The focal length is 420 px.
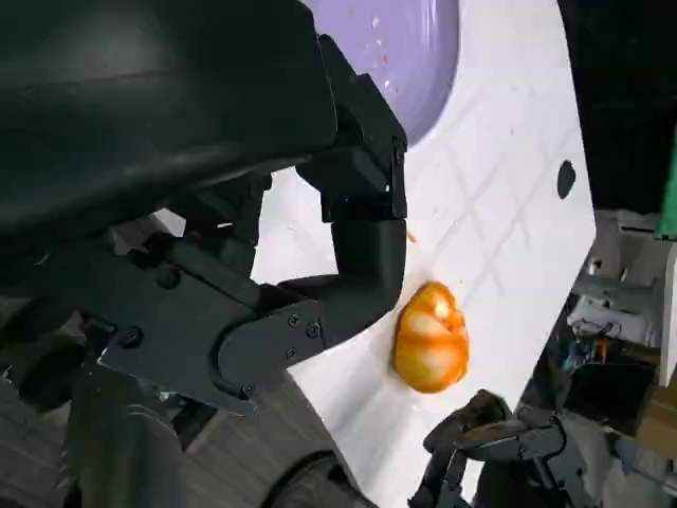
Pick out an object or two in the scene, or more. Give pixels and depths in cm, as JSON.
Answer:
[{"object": "bread", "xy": [432, 337], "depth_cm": 38.9}]

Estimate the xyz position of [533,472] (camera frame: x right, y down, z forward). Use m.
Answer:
(0.114, 0.131, 0.247)

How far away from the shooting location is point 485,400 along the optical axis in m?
0.300

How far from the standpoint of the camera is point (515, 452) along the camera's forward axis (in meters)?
0.240

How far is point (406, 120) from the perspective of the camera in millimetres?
345

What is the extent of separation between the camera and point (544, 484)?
0.811ft

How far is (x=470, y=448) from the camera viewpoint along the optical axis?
243mm

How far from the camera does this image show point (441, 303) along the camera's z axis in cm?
40.6

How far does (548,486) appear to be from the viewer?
9.69 inches

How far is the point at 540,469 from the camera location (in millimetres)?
244
